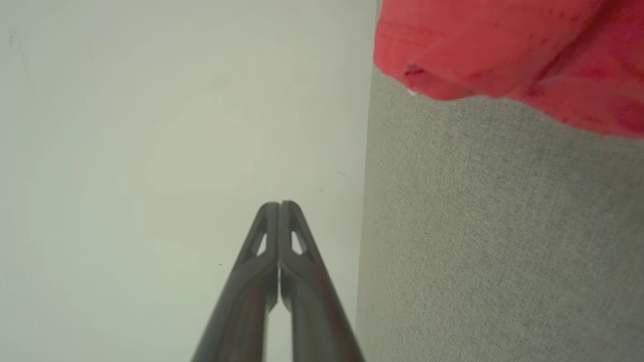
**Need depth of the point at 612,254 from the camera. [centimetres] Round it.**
14cm, roughly.

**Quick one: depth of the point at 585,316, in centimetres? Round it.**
Roughly 15cm from the viewpoint.

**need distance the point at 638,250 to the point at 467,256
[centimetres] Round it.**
Around 11cm.

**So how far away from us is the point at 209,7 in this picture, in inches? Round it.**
The depth is 20in.

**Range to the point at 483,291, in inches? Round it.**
9in from the camera.

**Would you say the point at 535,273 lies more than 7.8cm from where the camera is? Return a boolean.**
true

